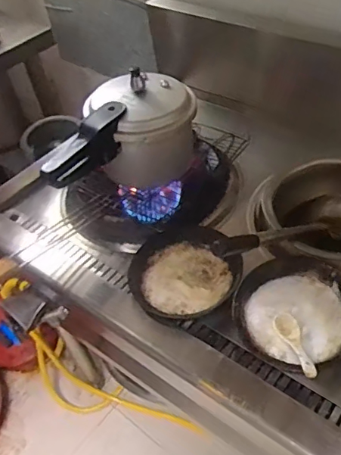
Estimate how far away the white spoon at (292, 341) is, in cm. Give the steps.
Opposite edges: (276, 316), (317, 375)
Actual span across the line of sight ≈ 10.2 cm
Apparent span = √((317 - 276)² + (375 - 316)²) = 72 px
Focal length ≈ 490 px
Distance from the camera = focal length × actual span / apparent span = 490 × 10.2 / 72 = 69.4 cm
